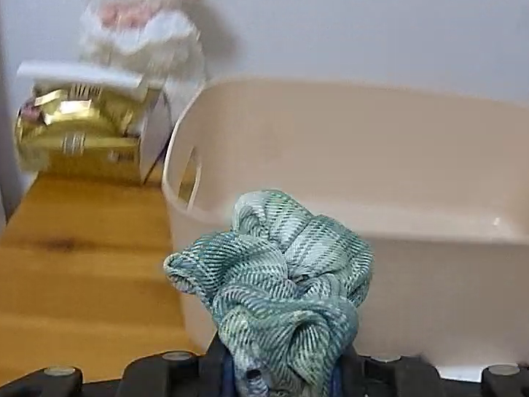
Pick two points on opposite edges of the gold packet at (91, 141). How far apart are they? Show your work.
Actual size ≈ 9.2 cm
Edges: (87, 177), (98, 82)
Size in the image = √((98 − 87)² + (177 − 82)²) = 96 px
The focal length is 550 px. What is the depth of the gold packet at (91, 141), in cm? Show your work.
Distance from the camera = focal length × actual size ÷ size in the image = 550 × 9.2 ÷ 96 = 52.7 cm
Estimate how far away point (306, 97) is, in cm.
43.4
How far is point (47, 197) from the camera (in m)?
0.475
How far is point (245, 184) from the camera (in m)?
0.466
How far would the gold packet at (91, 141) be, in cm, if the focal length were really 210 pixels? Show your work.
Distance from the camera = focal length × actual size ÷ size in the image = 210 × 9.2 ÷ 96 = 20.1 cm
